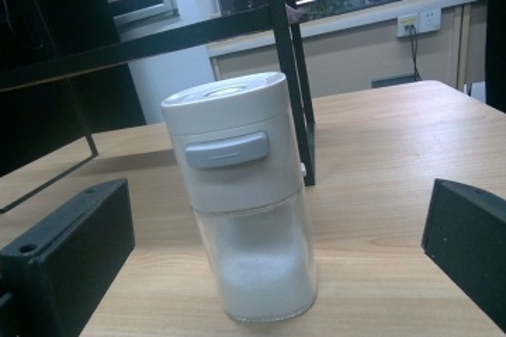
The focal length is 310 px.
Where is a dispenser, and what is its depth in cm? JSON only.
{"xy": [245, 201], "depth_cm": 14.2}
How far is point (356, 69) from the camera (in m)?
1.565
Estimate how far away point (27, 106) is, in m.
1.455
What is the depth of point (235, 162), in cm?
13.2
